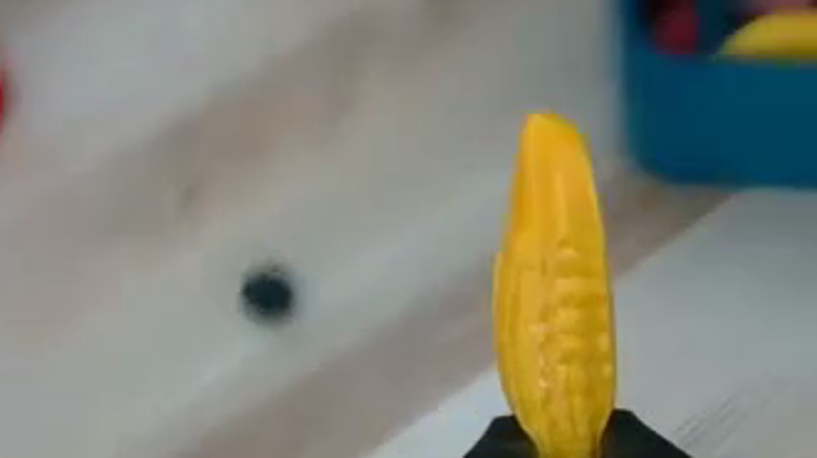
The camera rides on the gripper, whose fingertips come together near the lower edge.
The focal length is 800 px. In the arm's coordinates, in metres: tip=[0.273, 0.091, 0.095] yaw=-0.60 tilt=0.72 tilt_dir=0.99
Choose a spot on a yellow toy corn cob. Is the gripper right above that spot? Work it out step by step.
Yellow toy corn cob: at (555, 335)
Going straight down, the gripper lands at: (560, 449)
Error right in the image ≈ -0.001 m
Error up in the image ≈ 0.012 m
Image right, in the arm's axes = (cos(yaw), sin(yaw)) = (cos(-0.60), sin(-0.60)) = (0.825, -0.565)
Image up, in the arm's axes = (-sin(yaw), cos(yaw)) = (0.565, 0.825)
Move = error right × image right + error up × image up = -0.001 × (0.825, -0.565) + 0.012 × (0.565, 0.825) = (0.006, 0.010) m
Target = tip + move = (0.273, 0.091) + (0.006, 0.010) = (0.279, 0.101) m
Length of the move = √(0.006² + 0.010²) = 0.012 m
Lined up (within 0.02 m)? 0.012 < 0.02, so yes
